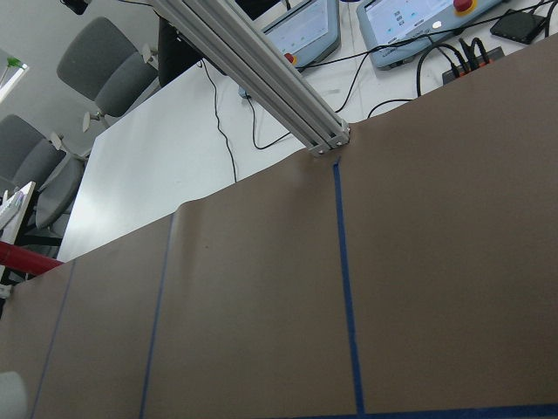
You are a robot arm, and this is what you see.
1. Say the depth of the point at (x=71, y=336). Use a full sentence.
In this image, the depth of the point at (x=71, y=336) is roughly 0.908 m.
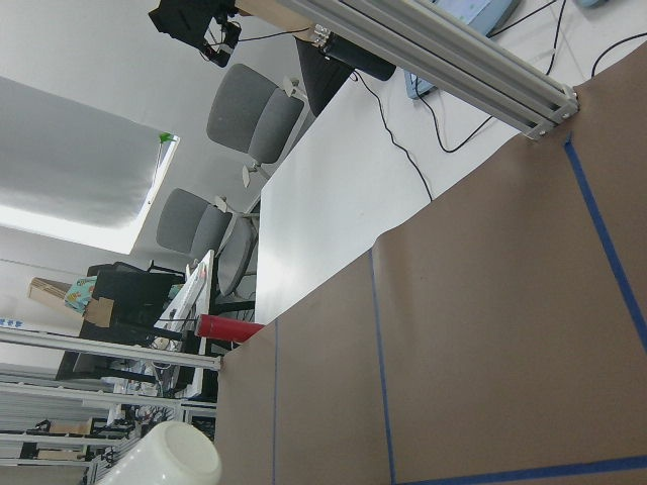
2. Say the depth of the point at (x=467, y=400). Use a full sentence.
In this image, the depth of the point at (x=467, y=400) is roughly 0.595 m.
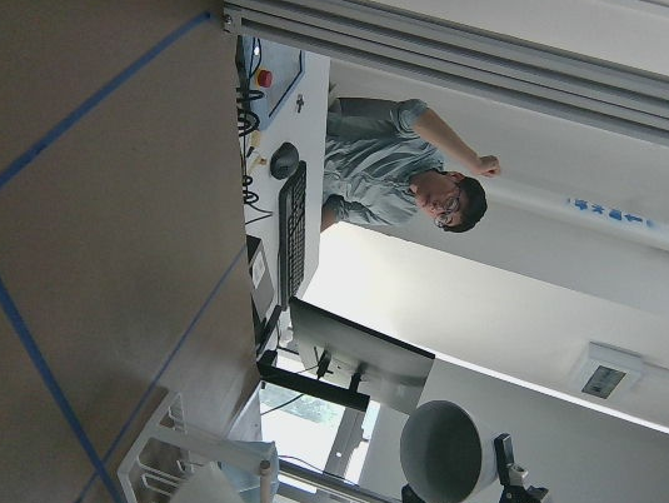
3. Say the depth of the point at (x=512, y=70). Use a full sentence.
In this image, the depth of the point at (x=512, y=70) is roughly 0.582 m.
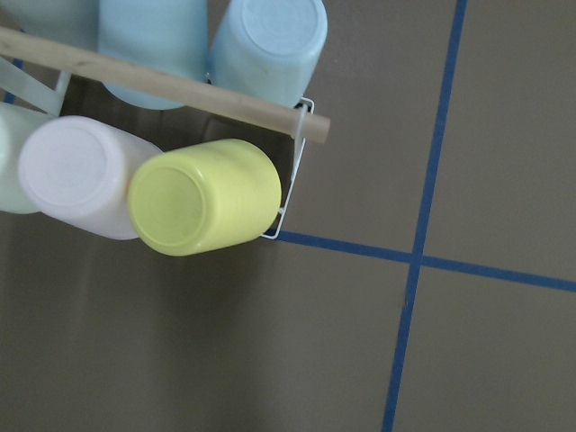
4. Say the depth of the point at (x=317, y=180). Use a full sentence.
In this image, the depth of the point at (x=317, y=180) is roughly 0.385 m.
